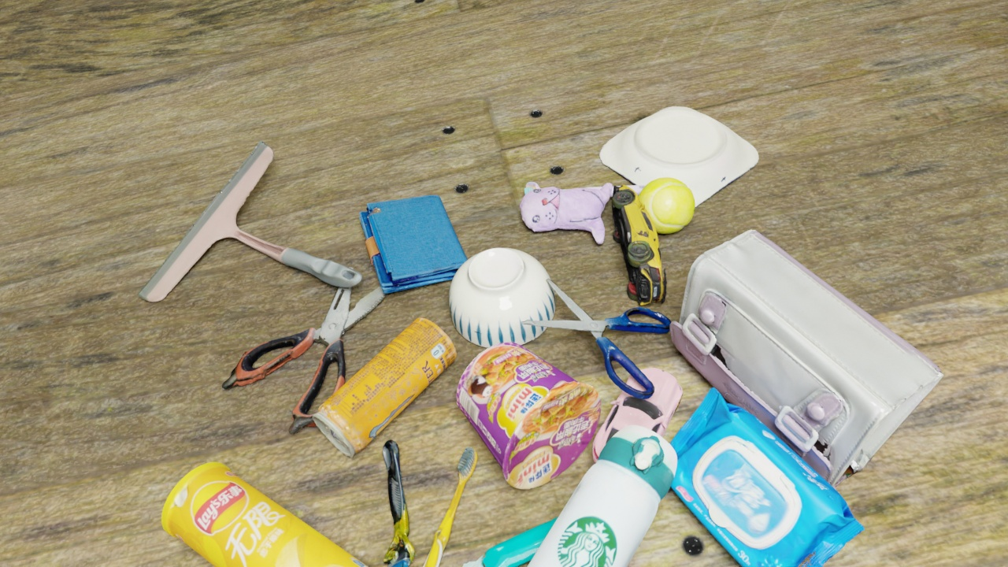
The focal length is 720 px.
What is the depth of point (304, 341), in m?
0.768
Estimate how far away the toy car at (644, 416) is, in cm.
67.3
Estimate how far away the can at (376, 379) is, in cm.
71.0
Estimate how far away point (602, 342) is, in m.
0.707
